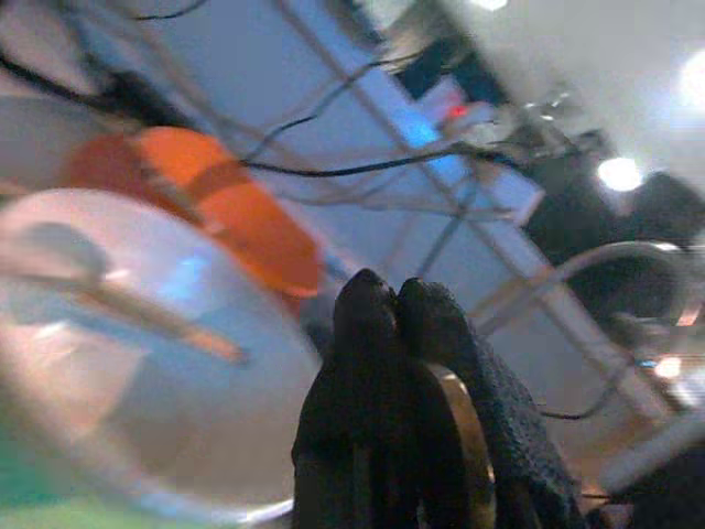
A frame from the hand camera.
Question: Would you say the spot at (380, 304) is behind the spot at (245, 284), depth-wise, from the camera's view?
Answer: No

Question: From the viewpoint of this shot, is the spot at (594, 335) under 290 mm away?
Answer: No

Question: What distance separates the spot at (229, 363) from the camera? Tell me briefly.
Answer: I'd estimate 240 mm.

